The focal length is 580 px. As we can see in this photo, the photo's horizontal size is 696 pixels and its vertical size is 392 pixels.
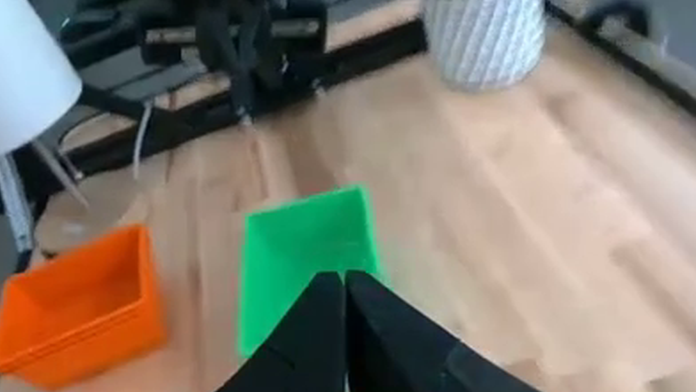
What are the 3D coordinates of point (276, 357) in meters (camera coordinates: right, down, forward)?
(-0.009, 0.020, 0.069)

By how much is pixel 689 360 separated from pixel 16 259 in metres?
0.707

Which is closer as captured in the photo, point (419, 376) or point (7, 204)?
point (419, 376)

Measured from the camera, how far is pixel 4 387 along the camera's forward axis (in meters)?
0.537

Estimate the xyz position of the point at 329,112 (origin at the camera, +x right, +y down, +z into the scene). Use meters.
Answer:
(-0.027, -0.108, 0.748)

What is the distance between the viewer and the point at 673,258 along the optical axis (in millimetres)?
470

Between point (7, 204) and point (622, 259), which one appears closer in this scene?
point (622, 259)

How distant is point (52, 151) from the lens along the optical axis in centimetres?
63.0

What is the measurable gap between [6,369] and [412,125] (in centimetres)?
48.7

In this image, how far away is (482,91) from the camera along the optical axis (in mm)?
694

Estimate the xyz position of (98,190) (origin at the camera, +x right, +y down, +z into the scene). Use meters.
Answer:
(-0.319, -0.007, 0.705)

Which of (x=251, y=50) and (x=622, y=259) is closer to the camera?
(x=622, y=259)

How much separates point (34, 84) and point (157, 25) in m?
0.133

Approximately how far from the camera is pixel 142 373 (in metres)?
0.509

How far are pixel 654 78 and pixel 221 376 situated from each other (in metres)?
0.519

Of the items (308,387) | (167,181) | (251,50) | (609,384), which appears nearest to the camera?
(308,387)

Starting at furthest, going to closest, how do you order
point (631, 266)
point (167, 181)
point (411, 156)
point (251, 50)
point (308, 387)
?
point (167, 181) > point (411, 156) > point (251, 50) > point (631, 266) > point (308, 387)

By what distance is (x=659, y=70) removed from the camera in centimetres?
61.5

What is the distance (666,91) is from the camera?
605 millimetres

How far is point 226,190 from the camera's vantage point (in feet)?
2.239

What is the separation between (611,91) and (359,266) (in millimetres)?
336

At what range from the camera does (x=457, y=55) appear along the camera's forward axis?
67.8 centimetres

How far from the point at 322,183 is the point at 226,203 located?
0.384 feet
